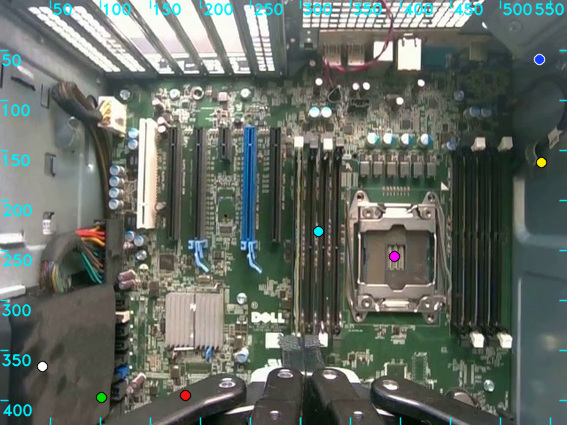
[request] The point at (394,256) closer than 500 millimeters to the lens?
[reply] yes
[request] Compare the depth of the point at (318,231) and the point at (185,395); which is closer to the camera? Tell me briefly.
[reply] The nearer one is the point at (185,395).
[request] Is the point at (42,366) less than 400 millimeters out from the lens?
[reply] yes
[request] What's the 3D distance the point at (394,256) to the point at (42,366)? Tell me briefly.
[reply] It's about 244 millimeters.
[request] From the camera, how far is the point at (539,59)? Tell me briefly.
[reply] 232 millimeters or so.
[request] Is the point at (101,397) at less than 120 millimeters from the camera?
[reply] no
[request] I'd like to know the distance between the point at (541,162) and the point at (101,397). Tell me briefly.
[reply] Just about 360 millimeters.
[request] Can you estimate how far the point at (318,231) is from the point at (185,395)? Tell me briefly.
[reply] Estimated: 200 millimeters.
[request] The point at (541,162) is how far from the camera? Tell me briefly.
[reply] Around 250 millimeters.
